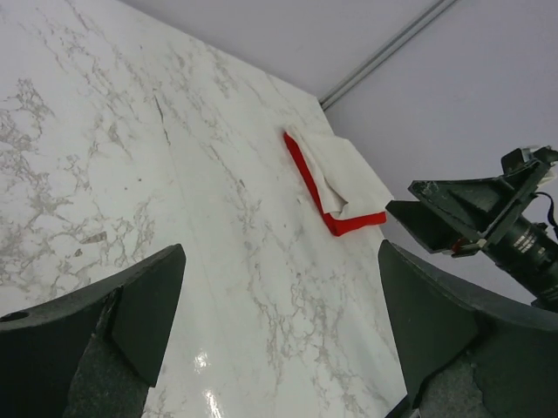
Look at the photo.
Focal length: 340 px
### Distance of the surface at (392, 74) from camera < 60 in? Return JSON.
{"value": true}

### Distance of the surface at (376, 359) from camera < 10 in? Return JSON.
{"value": false}

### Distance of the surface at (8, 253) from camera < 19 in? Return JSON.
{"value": true}

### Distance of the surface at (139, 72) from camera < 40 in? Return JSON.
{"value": true}

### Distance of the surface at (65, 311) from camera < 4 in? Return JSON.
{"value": true}

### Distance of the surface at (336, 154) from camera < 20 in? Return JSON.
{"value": false}

